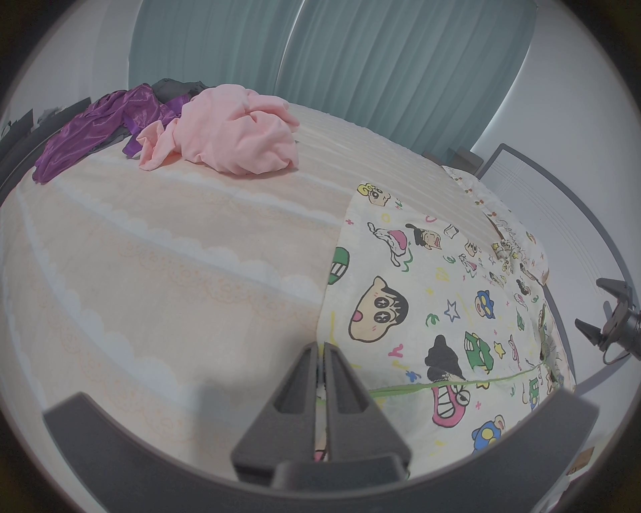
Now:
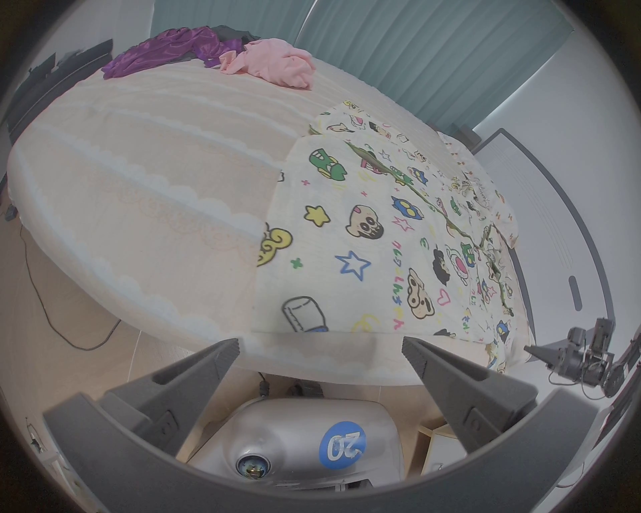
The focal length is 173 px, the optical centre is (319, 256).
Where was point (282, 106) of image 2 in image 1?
[232, 277]
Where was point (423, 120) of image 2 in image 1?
[418, 151]
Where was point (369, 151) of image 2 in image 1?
[436, 336]
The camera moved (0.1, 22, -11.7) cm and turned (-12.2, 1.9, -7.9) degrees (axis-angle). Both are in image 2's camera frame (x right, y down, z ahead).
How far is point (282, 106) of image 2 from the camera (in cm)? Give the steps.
Same point in image 1: (232, 277)
Lens distortion: too large to triangulate
Estimated depth ≈ 21.6 cm
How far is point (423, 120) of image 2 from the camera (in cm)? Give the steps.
Same point in image 1: (418, 151)
Lens distortion: too large to triangulate
Estimated depth ≈ 115.5 cm
